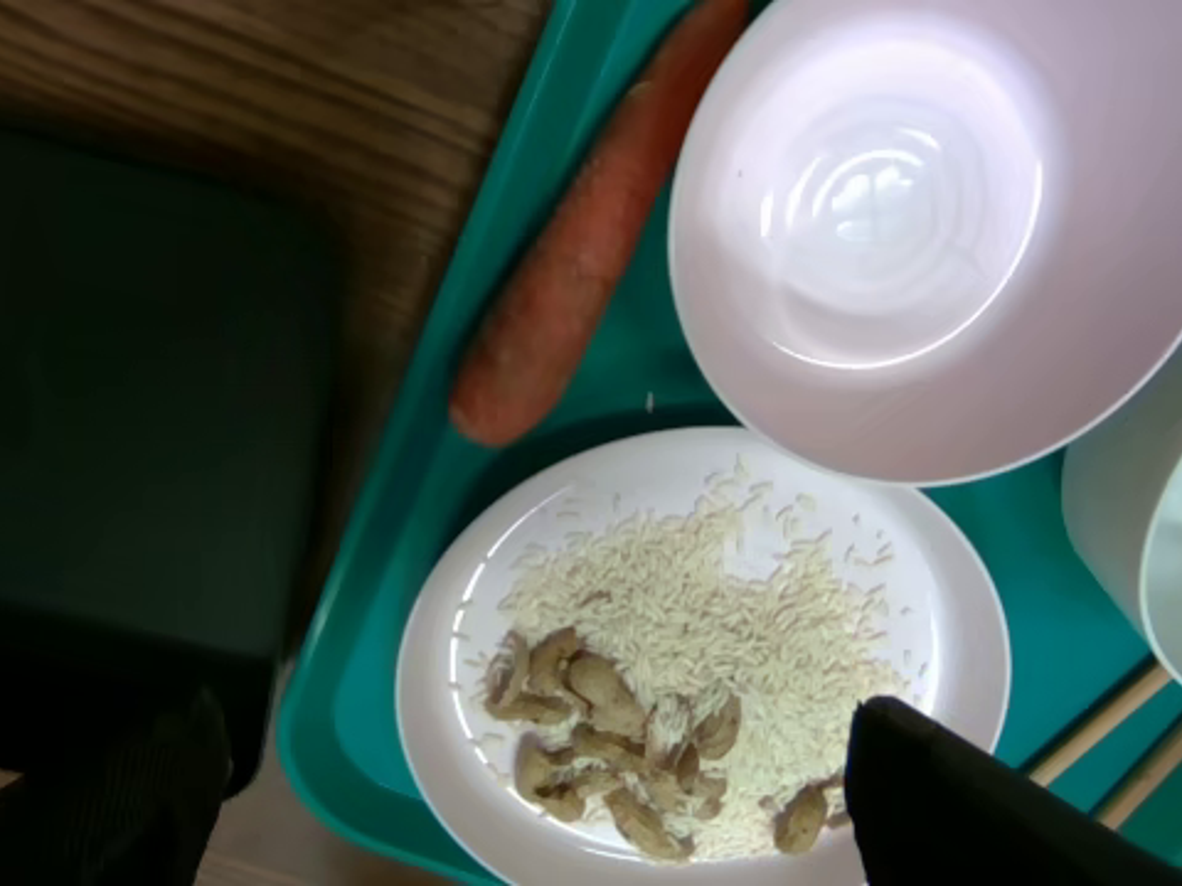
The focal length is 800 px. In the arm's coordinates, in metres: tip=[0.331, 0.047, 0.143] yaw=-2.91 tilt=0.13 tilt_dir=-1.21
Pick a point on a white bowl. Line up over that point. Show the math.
White bowl: at (961, 180)
Spot straight below the gripper: (545, 424)
Error right in the picture ≈ 0.108 m
Error up in the picture ≈ 0.063 m
Picture right, in the arm's axes = (cos(yaw), sin(yaw)) = (cos(-2.91), sin(-2.91)) = (-0.973, -0.230)
Picture up, in the arm's axes = (-sin(yaw), cos(yaw)) = (0.230, -0.973)
Move = error right × picture right + error up × picture up = 0.108 × (-0.973, -0.230) + 0.063 × (0.230, -0.973) = (-0.091, -0.086) m
Goal = tip + move = (0.331, 0.047) + (-0.091, -0.086) = (0.240, -0.039) m
Length of the move = √((-0.091)² + (-0.086)²) = 0.125 m
Already lined up (within 0.02 m)? 0.125 ≥ 0.02, so no
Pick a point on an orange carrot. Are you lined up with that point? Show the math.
Orange carrot: at (523, 358)
Spot straight below the gripper: (545, 424)
Error right in the picture ≈ -0.006 m
Error up in the picture ≈ 0.018 m
Picture right, in the arm's axes = (cos(yaw), sin(yaw)) = (cos(-2.91), sin(-2.91)) = (-0.973, -0.230)
Picture up, in the arm's axes = (-sin(yaw), cos(yaw)) = (0.230, -0.973)
Move = error right × picture right + error up × picture up = -0.006 × (-0.973, -0.230) + 0.018 × (0.230, -0.973) = (0.010, -0.016) m
Goal = tip + move = (0.331, 0.047) + (0.010, -0.016) = (0.341, 0.031) m
Length of the move = √(0.010² + (-0.016)²) = 0.019 m
Lined up (within 0.02 m)? 0.019 < 0.02, so yes
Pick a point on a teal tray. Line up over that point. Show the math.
Teal tray: at (1082, 650)
Spot straight below the gripper: (545, 424)
Error right in the picture ≈ 0.176 m
Error up in the picture ≈ -0.083 m
Picture right, in the arm's axes = (cos(yaw), sin(yaw)) = (cos(-2.91), sin(-2.91)) = (-0.973, -0.230)
Picture up, in the arm's axes = (-sin(yaw), cos(yaw)) = (0.230, -0.973)
Move = error right × picture right + error up × picture up = 0.176 × (-0.973, -0.230) + (-0.083) × (0.230, -0.973) = (-0.190, 0.040) m
Goal = tip + move = (0.331, 0.047) + (-0.190, 0.040) = (0.141, 0.087) m
Length of the move = √((-0.190)² + 0.040²) = 0.194 m
Already lined up (within 0.02 m)? 0.194 ≥ 0.02, so no
